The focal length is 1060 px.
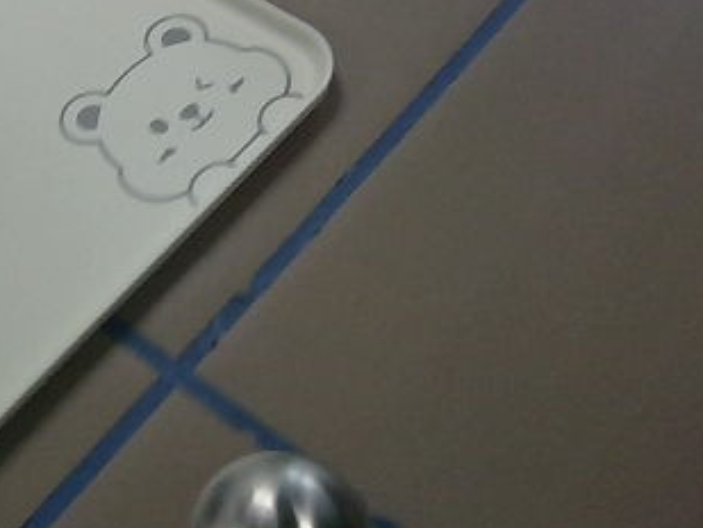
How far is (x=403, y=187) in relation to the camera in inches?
20.39

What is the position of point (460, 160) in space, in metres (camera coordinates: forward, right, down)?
(0.525, 0.053, -0.051)

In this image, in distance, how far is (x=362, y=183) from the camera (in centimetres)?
51.9

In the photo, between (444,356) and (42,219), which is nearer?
(444,356)

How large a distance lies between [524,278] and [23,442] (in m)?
0.23

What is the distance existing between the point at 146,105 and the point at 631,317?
0.26 meters

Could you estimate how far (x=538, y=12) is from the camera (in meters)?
0.57

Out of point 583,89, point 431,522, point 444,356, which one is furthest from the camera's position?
point 583,89

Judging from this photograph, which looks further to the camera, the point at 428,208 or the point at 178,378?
the point at 428,208

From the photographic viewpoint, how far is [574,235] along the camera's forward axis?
1.659 ft

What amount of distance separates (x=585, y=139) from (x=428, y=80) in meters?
0.08

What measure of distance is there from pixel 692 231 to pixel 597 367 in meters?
0.08

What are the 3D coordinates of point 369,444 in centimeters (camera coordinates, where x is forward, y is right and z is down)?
(45.7, 0.7, 7.6)

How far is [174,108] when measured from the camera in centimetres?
54.1

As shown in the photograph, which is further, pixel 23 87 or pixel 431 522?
pixel 23 87

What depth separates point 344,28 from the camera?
56.7 centimetres

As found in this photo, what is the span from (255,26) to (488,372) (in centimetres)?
22.7

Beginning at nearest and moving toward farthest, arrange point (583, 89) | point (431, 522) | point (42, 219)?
point (431, 522) < point (42, 219) < point (583, 89)

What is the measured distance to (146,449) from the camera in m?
0.45

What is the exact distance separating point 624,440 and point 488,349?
65mm

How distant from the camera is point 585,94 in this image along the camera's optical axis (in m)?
0.54

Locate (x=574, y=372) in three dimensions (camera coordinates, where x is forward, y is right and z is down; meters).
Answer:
(0.473, 0.094, 0.046)

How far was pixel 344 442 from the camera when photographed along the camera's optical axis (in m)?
0.46
